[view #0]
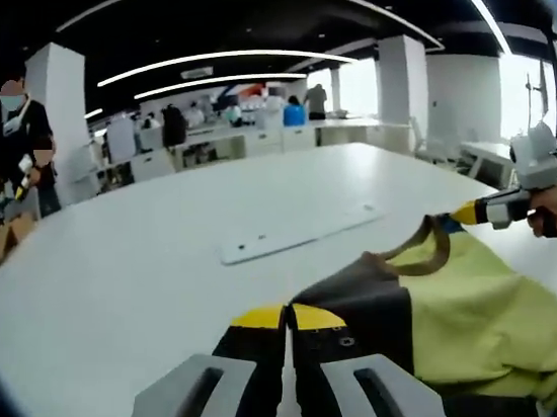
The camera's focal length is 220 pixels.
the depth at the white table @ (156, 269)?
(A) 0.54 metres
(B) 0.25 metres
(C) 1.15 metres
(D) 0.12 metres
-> B
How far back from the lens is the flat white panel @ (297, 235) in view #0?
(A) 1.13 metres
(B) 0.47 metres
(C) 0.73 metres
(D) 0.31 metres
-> D
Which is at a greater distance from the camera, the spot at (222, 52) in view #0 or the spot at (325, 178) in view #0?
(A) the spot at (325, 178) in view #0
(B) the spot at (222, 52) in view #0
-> B
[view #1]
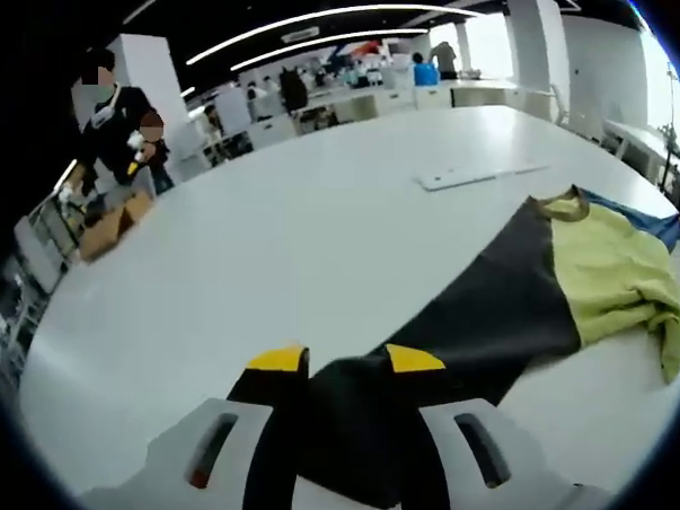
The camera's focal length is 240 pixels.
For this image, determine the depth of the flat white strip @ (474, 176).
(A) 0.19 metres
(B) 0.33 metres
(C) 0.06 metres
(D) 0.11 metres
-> B
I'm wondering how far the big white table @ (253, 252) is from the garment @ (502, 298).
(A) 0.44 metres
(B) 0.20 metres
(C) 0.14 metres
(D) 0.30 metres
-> D
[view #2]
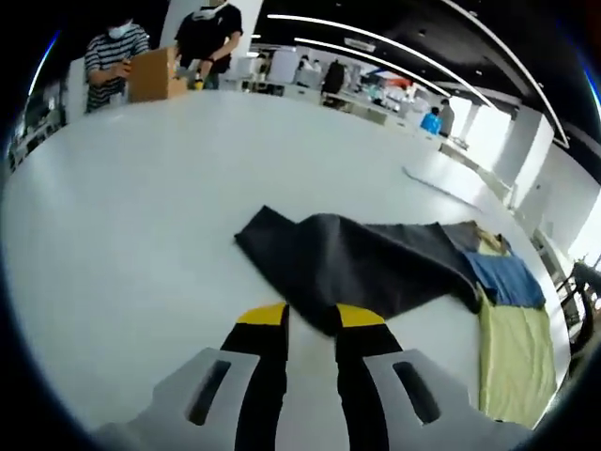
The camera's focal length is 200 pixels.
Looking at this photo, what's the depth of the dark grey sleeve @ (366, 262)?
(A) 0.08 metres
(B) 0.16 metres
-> B
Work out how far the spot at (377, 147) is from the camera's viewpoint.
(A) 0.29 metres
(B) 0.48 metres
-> B
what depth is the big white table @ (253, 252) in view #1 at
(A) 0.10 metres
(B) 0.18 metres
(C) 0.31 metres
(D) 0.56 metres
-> C
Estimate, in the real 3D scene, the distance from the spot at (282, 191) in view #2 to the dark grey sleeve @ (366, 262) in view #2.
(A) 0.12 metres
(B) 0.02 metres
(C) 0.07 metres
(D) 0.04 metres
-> A
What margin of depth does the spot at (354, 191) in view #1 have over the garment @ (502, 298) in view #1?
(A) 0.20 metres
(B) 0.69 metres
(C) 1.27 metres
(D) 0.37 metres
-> A
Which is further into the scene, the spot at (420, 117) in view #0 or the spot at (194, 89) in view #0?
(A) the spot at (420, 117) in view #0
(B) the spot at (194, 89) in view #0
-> B
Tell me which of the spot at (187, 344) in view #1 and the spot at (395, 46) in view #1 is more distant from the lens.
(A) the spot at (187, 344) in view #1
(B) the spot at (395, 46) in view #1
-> B
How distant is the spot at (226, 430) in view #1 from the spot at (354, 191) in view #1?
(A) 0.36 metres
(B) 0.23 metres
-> A
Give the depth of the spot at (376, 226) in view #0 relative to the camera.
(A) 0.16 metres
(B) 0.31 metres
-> B
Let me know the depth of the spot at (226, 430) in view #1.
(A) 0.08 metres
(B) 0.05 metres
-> B
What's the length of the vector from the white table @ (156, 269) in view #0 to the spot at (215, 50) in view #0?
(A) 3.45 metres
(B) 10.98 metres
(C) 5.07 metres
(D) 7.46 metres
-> C
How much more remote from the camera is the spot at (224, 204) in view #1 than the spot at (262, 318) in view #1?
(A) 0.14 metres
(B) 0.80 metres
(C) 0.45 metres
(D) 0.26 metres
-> D
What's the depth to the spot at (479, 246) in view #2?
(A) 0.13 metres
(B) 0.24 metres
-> B
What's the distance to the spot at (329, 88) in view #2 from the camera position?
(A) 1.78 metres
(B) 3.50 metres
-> A
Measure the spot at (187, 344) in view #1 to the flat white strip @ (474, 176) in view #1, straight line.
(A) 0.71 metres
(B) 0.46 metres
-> B
